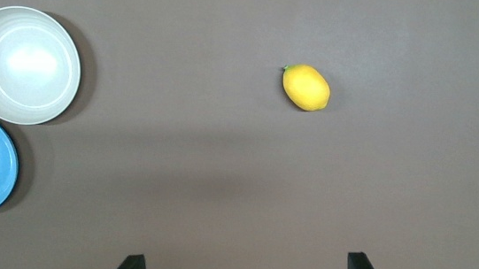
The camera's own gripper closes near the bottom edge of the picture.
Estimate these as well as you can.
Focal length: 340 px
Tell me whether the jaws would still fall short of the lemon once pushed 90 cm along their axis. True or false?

False

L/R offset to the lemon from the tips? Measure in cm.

Right by 7.4 cm

